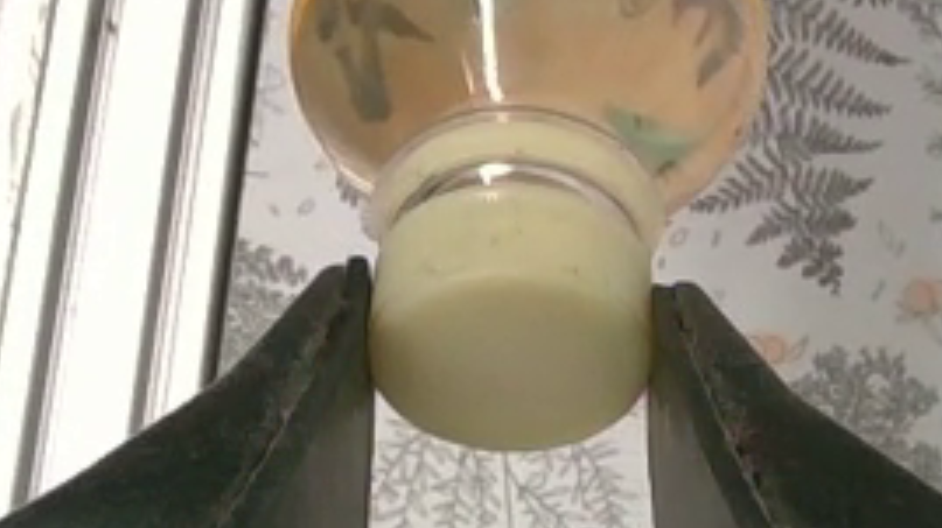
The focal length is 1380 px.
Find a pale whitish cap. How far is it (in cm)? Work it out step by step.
Location: (513, 274)
Opposite edges: (514, 117), (514, 449)
Apparent size = 449 − 117 = 332 px
True size ≈ 3.5 cm
Depth = focal length × true size / apparent size = 1380 × 3.5 / 332 = 14.5 cm
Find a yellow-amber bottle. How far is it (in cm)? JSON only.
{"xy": [530, 22], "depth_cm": 15.7}
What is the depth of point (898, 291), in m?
0.442
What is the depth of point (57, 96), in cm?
42.0
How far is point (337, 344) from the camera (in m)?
0.123
